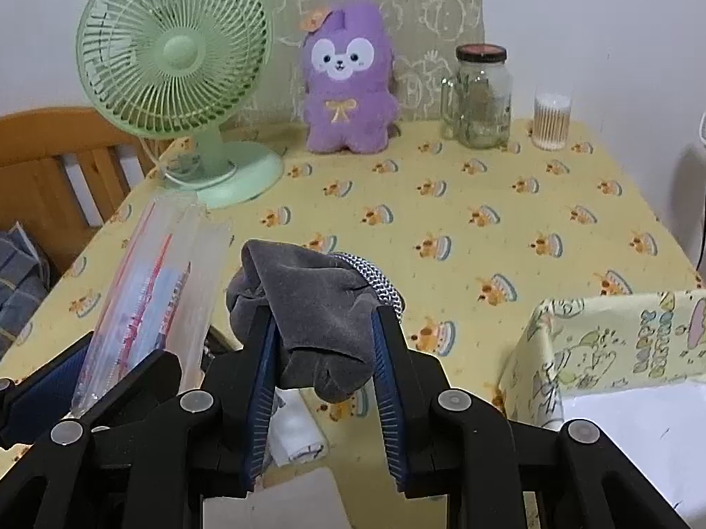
Q: If the left half of the photo were blacked out, could you still see the cotton swab cup?
A: yes
Q: Suppose a leash fixed at the camera lets a toy go as far as the purple plush toy at most. Could the toy get to the grey sock seen at <309, 312>?
A: yes
Q: If a tape measure were stretched from the green desk fan to the purple plush toy, which way would it unroll in the image, right or left?
A: right
Q: Viewed from the camera, which direction does the grey sock seen at <309, 312> move if it trades places with the green desk fan: right or left?
A: left
Q: Which of the grey sock seen at <309, 312> or the green desk fan would a ball rolled straight from the camera at constant speed hit first, if aimed at each in turn?
A: the grey sock
Q: To drag the cotton swab cup toward the middle of the image, which side of it do you hold, right or left?
A: left
